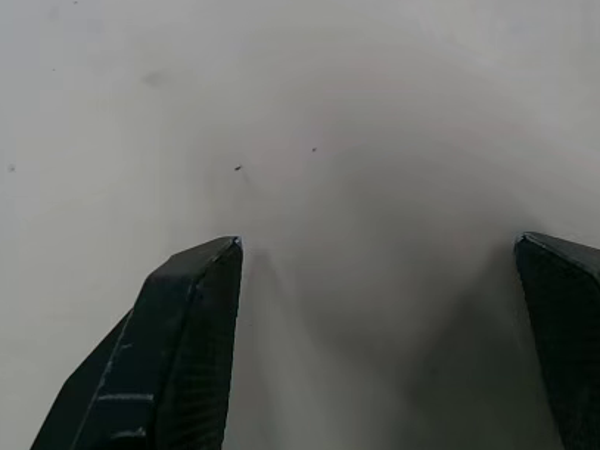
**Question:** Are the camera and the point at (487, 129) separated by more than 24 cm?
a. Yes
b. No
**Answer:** b

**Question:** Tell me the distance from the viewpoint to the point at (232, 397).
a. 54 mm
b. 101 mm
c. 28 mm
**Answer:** b

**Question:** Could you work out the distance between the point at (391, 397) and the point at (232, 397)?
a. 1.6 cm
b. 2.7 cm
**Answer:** b

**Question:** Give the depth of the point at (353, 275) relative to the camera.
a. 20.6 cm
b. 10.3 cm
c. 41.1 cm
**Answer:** b

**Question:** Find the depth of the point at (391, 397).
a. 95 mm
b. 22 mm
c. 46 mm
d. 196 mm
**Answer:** a

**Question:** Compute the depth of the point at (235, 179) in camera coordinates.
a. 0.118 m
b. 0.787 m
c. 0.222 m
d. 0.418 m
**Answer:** a

